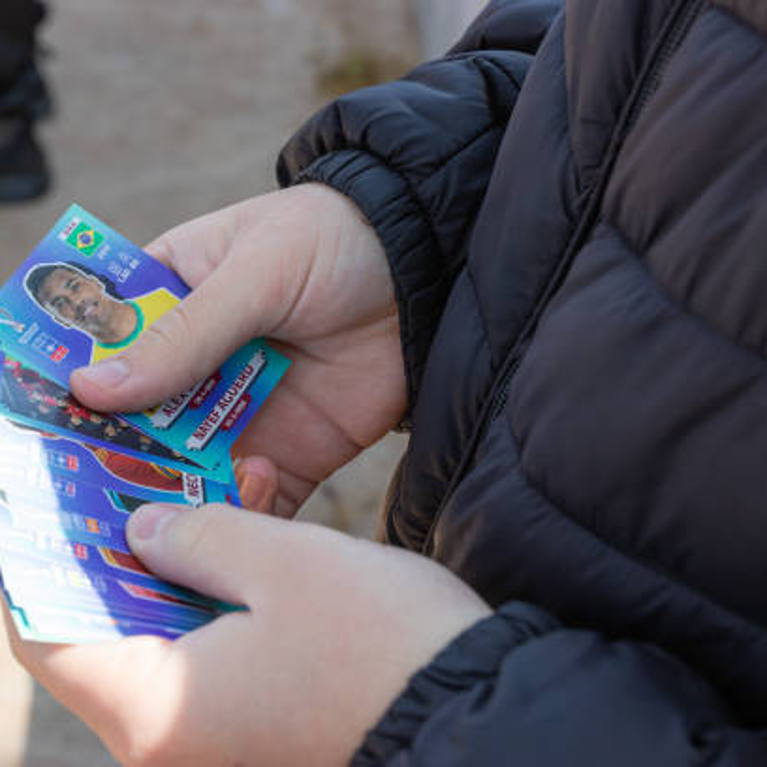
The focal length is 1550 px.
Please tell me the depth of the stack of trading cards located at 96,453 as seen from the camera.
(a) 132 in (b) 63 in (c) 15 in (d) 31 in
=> c
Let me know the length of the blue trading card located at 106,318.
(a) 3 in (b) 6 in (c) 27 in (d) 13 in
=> a
